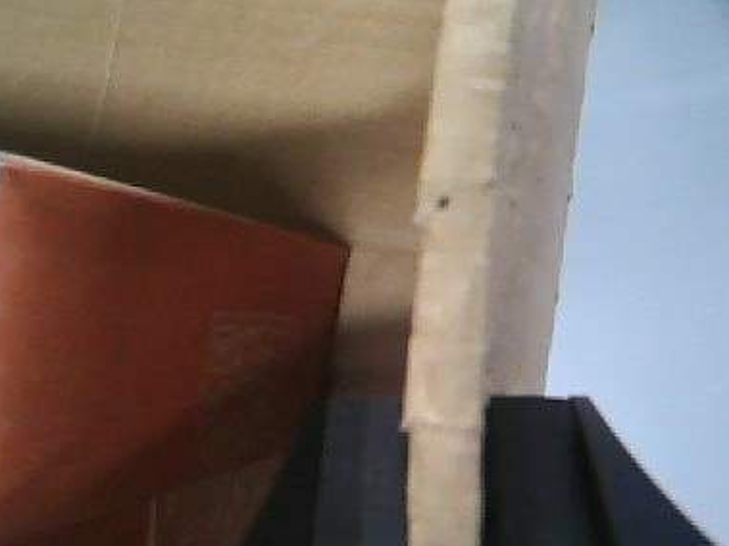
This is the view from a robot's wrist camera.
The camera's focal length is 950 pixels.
Question: Which is at less depth: the point at (349,512) or the point at (2,164)?
Answer: point at (349,512)

Question: Which is at less depth: the point at (210,381) or the point at (418,393)?
Answer: point at (418,393)

Question: Which is at less depth: the point at (370,337) or the point at (683,525)?
Answer: point at (683,525)

Question: Let me know the depth of the point at (316,133). (in cm) Just the number.
Answer: 28.6

